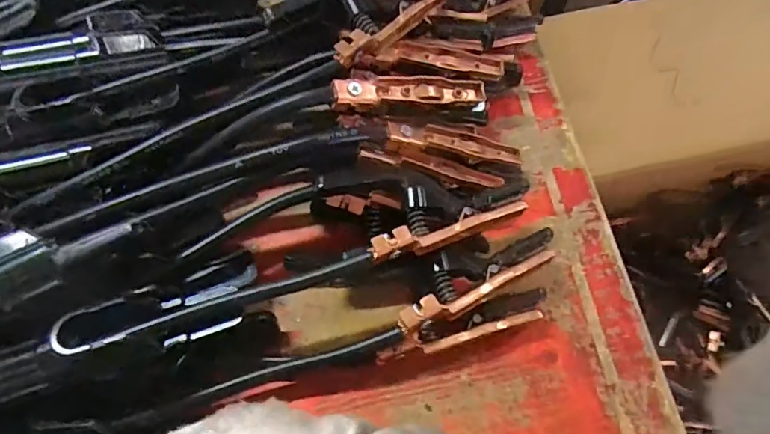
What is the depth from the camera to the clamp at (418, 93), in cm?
30.4
